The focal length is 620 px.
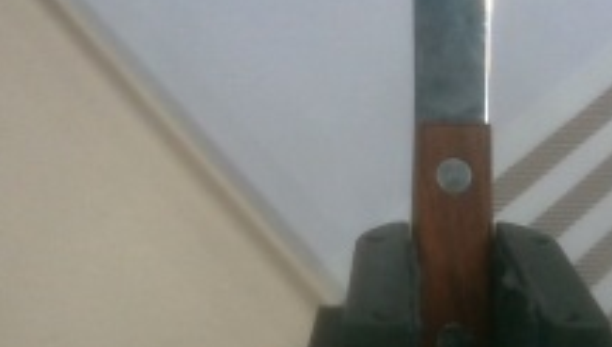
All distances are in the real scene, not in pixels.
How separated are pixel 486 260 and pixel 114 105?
0.659 feet

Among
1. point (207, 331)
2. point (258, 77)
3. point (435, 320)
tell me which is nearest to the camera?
point (435, 320)

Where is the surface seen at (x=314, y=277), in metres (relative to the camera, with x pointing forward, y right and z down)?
(0.216, 0.004, 0.037)

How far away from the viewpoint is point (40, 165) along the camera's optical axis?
0.806ft

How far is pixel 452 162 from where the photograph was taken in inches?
3.43

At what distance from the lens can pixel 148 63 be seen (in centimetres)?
26.9

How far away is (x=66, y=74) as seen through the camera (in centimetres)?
26.4

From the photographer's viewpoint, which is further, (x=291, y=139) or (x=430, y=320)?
(x=291, y=139)

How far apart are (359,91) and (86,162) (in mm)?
110

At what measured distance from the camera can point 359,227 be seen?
0.766ft

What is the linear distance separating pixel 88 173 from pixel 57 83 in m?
0.043

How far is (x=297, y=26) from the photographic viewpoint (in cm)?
27.7

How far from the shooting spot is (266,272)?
0.733ft

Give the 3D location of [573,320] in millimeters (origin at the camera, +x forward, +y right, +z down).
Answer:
(67, 31, 17)

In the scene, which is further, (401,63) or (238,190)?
(401,63)

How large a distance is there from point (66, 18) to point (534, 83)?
0.197 meters

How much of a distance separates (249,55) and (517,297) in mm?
212

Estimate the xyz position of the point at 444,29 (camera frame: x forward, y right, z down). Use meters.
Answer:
(0.091, 0.021, -0.021)

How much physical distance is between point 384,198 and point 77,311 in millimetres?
117

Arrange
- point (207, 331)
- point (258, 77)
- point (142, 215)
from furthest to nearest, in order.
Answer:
point (258, 77) → point (142, 215) → point (207, 331)

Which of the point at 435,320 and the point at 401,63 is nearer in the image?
the point at 435,320

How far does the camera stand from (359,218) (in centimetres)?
23.5

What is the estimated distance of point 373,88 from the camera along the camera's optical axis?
0.859 feet
